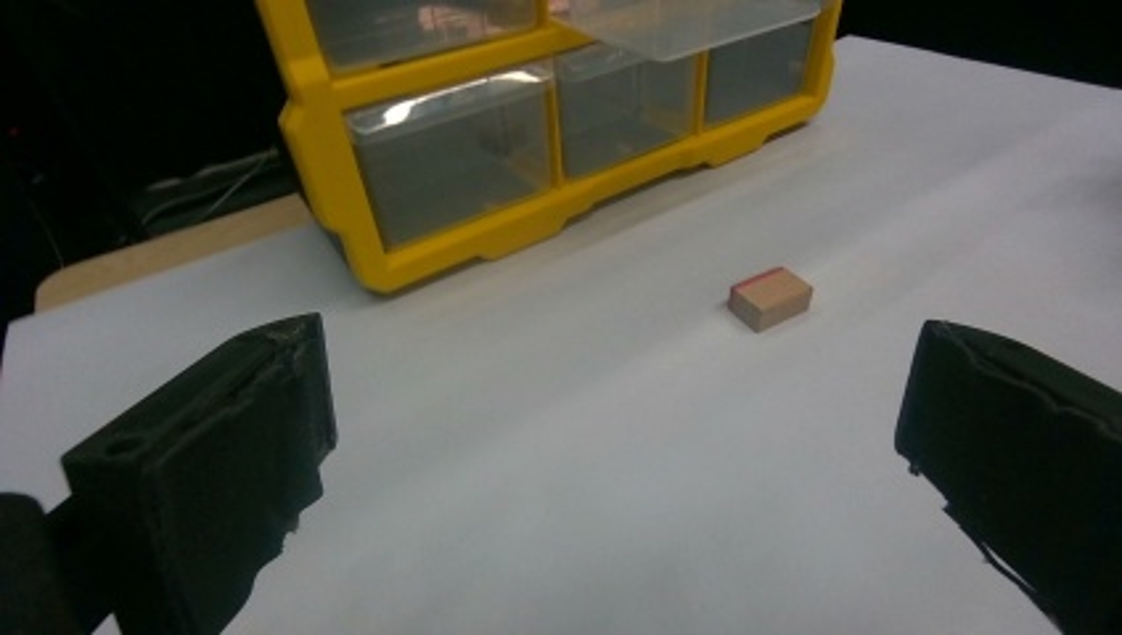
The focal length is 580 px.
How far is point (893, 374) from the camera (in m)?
0.27
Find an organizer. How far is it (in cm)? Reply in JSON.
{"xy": [477, 120], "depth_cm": 30.9}
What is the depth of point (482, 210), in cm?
34.4
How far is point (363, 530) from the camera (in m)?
0.23
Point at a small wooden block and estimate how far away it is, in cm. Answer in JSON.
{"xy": [768, 297], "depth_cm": 29.1}
